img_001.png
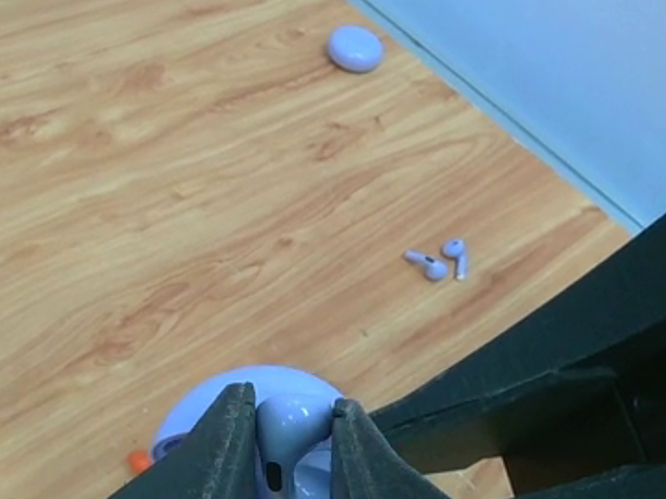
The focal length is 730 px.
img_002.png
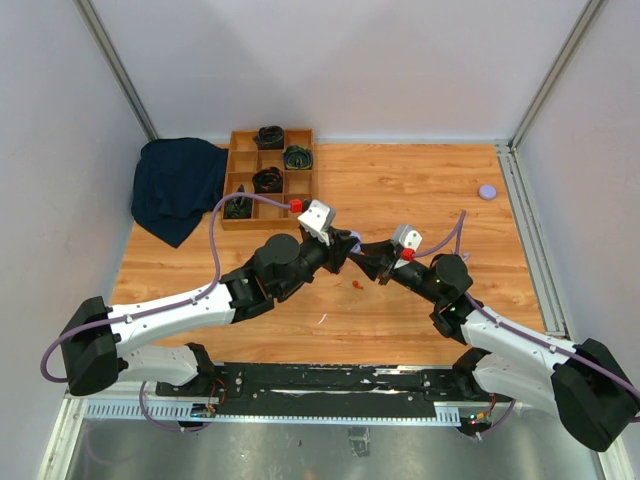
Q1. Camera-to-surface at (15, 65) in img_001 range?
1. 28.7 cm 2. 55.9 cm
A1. 2

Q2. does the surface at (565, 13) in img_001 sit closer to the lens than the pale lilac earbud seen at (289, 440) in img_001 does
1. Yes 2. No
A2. 2

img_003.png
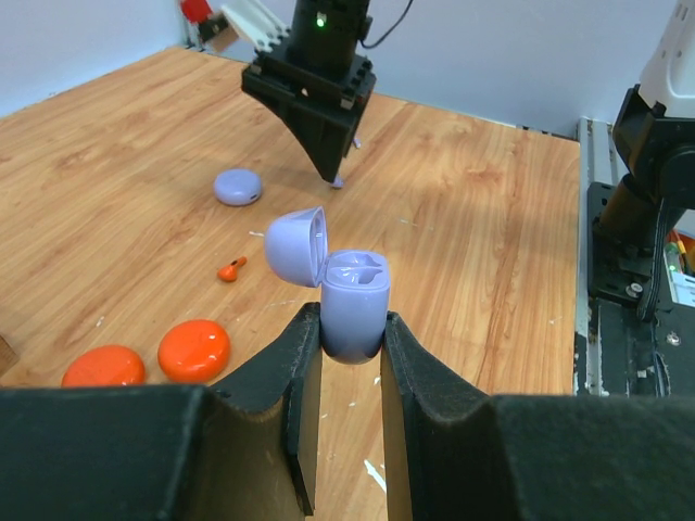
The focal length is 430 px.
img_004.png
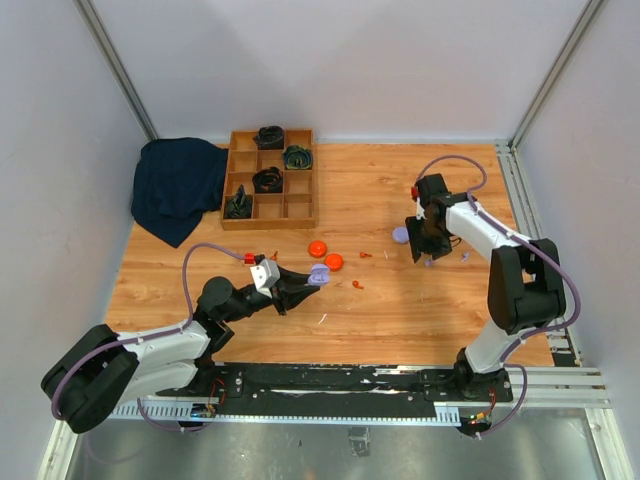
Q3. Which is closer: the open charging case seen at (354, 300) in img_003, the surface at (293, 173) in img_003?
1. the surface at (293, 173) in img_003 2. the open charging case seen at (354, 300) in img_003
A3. 2

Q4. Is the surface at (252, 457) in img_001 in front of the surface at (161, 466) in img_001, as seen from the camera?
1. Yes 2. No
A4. 2

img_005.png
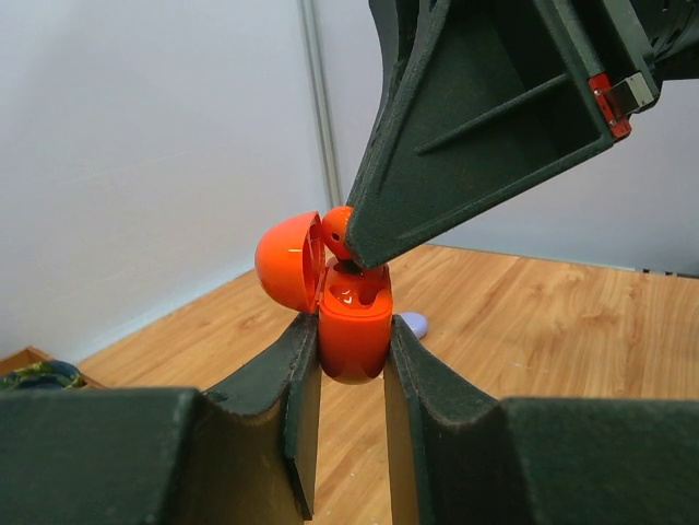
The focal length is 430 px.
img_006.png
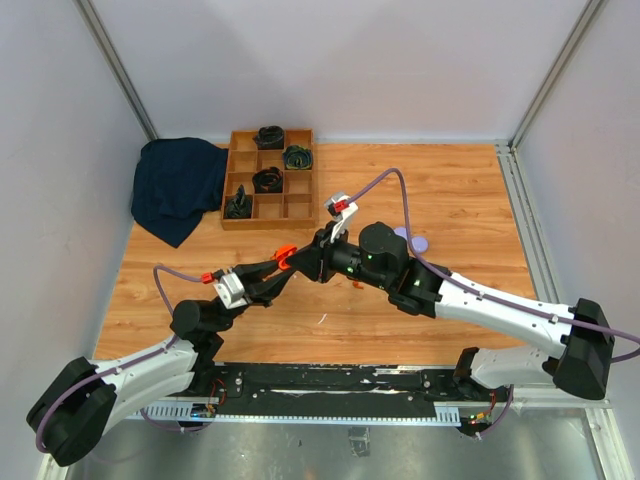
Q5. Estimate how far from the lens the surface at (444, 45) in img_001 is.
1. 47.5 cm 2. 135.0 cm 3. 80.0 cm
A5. 3

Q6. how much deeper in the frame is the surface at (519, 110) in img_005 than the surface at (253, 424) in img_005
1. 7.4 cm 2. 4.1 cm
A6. 1

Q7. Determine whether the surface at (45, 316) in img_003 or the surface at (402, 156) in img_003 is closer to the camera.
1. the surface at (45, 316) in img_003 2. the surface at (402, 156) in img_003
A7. 1

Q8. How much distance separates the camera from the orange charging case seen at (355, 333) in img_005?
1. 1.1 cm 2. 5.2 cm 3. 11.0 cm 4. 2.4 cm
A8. 3

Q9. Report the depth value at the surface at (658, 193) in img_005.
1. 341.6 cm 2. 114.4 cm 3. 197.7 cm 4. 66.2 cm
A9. 4

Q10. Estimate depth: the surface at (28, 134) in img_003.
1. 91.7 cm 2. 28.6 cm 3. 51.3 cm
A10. 3

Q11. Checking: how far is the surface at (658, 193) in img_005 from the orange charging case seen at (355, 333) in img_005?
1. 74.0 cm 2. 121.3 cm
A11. 1

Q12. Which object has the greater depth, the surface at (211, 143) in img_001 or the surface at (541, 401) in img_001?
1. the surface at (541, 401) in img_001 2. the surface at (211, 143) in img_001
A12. 2

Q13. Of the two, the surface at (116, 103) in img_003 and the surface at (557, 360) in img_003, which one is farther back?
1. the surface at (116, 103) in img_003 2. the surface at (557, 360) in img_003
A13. 1

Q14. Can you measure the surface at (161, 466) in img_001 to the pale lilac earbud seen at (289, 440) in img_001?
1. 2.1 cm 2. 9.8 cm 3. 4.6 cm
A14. 3

